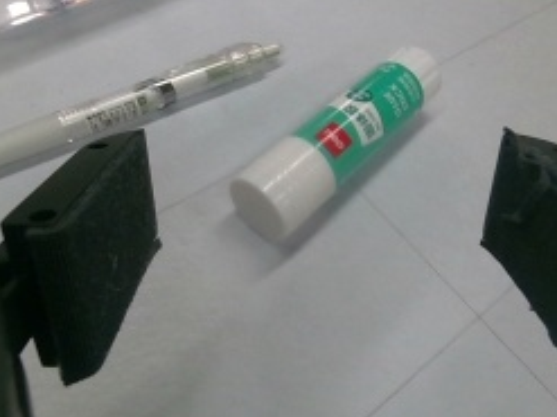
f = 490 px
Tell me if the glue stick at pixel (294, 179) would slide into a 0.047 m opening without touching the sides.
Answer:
yep
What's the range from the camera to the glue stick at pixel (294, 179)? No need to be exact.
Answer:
The glue stick at pixel (294, 179) sits about 16 cm away.
